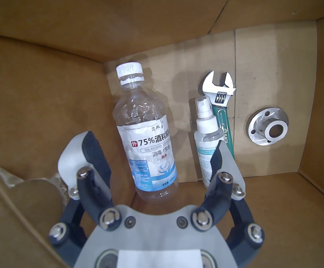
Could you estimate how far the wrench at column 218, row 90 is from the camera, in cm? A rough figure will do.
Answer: 17cm
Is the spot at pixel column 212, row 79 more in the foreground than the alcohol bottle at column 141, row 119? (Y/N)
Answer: N
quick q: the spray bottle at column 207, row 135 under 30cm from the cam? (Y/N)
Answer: Y
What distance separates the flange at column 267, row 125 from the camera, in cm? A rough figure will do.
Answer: 17cm
